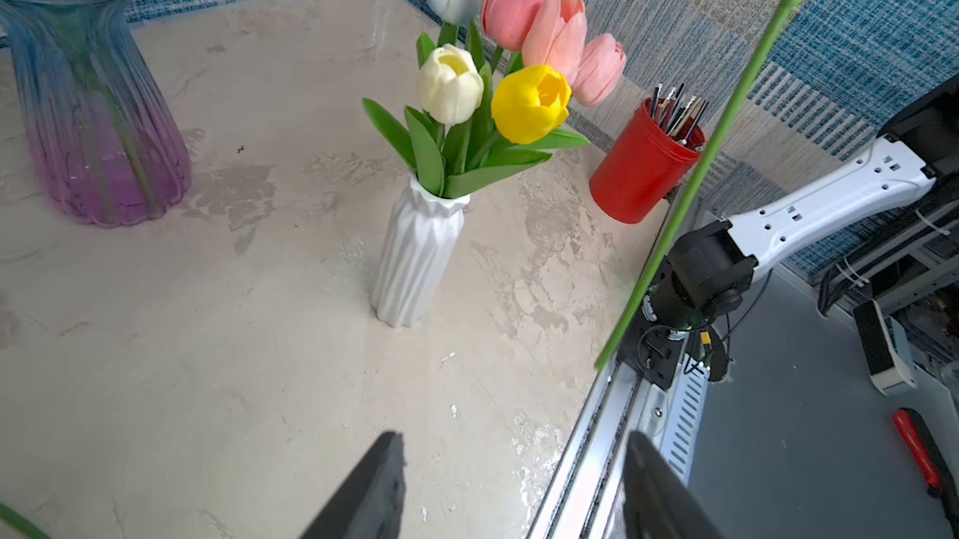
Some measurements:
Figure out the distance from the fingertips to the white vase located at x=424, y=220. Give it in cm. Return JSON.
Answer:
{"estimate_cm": 24.4}
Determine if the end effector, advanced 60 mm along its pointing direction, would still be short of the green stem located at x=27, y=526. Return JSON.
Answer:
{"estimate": true}
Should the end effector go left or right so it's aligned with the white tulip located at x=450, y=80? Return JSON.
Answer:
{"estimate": "left"}
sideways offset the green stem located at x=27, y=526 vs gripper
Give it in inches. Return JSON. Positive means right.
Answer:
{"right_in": -12.0}
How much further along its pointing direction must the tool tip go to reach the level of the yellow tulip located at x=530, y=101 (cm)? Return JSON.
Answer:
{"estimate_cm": 14.3}
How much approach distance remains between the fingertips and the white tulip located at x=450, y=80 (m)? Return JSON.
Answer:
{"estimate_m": 0.155}
